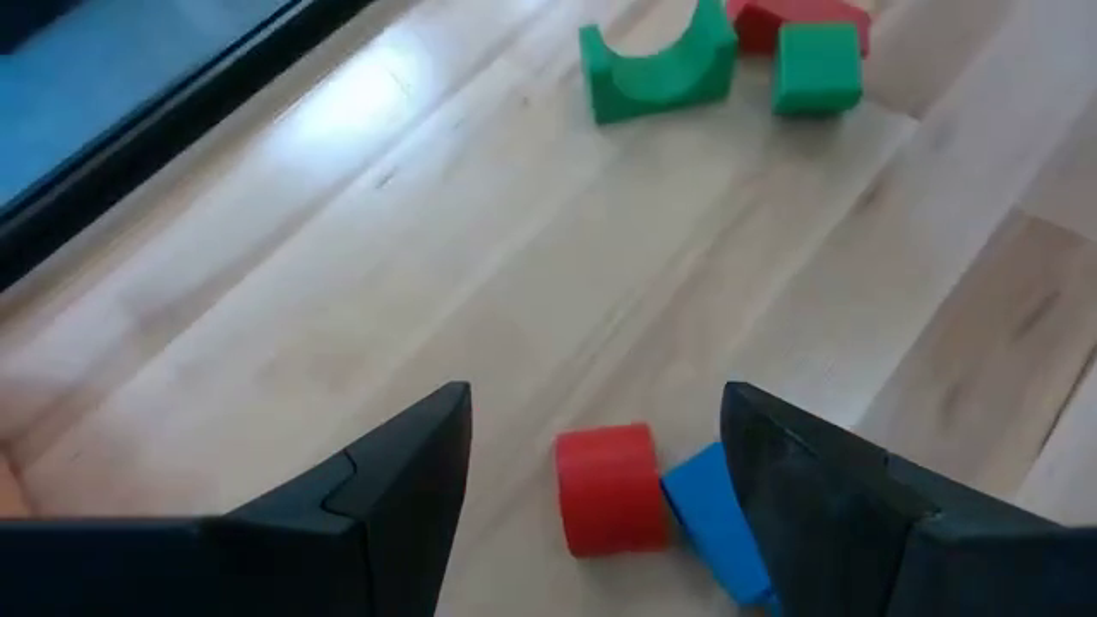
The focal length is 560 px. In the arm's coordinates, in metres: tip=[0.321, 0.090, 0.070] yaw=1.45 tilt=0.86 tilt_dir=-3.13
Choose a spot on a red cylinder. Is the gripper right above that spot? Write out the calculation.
Red cylinder: pixel (604, 491)
Spot straight below the gripper: (620, 477)
Gap right in the picture ≈ -0.006 m
Gap up in the picture ≈ -0.004 m
Picture right, in the arm's axes = (cos(yaw), sin(yaw)) = (cos(1.45), sin(1.45)) = (0.121, 0.993)
Picture up, in the arm's axes = (-sin(yaw), cos(yaw)) = (-0.993, 0.121)
Move = gap right × picture right + gap up × picture up = -0.006 × (0.121, 0.993) + (-0.004) × (-0.993, 0.121) = (0.003, -0.006) m
New position = tip + move = (0.321, 0.090) + (0.003, -0.006) = (0.324, 0.084) m
Length of the move = √(0.003² + (-0.006)²) = 0.007 m
Lined up (within 0.02 m)? 0.007 < 0.02, so yes
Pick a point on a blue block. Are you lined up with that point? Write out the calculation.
Blue block: pixel (717, 518)
Spot straight below the gripper: (620, 477)
Gap right in the picture ≈ 0.026 m
Gap up in the picture ≈ -0.013 m
Picture right, in the arm's axes = (cos(yaw), sin(yaw)) = (cos(1.45), sin(1.45)) = (0.121, 0.993)
Picture up, in the arm's axes = (-sin(yaw), cos(yaw)) = (-0.993, 0.121)
Move = gap right × picture right + gap up × picture up = 0.026 × (0.121, 0.993) + (-0.013) × (-0.993, 0.121) = (0.016, 0.024) m
New position = tip + move = (0.321, 0.090) + (0.016, 0.024) = (0.337, 0.114) m
Length of the move = √(0.016² + 0.024²) = 0.029 m
Lined up (within 0.02 m)? 0.029 ≥ 0.02, so no
